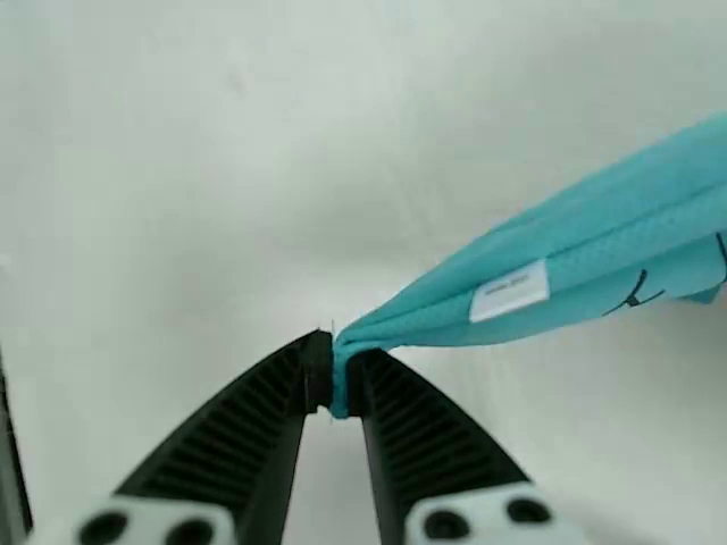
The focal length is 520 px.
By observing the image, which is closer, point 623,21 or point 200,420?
point 200,420

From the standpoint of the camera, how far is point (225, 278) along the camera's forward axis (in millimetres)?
345

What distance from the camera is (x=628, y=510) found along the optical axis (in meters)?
0.271

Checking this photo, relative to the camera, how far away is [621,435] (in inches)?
10.74

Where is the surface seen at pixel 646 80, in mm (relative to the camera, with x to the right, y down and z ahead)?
(154, -97, 270)

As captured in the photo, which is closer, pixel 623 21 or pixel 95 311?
pixel 623 21

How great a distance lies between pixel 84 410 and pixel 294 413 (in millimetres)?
338

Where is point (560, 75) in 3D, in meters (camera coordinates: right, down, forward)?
(0.114, -0.104, 0.283)

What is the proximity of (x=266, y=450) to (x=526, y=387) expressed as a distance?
0.227 metres

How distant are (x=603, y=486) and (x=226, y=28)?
1.156ft

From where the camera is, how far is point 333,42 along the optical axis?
0.320 metres

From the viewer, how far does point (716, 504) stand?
10.17 inches

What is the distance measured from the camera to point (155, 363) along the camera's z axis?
363 mm

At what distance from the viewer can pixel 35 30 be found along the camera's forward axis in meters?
0.388

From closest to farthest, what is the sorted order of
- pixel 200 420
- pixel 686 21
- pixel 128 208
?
pixel 200 420
pixel 686 21
pixel 128 208

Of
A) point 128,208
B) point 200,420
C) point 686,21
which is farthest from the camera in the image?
point 128,208

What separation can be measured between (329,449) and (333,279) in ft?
0.346

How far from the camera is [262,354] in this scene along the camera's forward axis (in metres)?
0.338

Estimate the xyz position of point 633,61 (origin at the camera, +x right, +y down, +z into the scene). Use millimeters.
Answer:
(148, -107, 272)

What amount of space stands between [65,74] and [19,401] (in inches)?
9.92

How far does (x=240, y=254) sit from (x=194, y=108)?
0.341ft

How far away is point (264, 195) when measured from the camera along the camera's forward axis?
1.104ft

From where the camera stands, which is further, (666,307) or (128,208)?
(128,208)
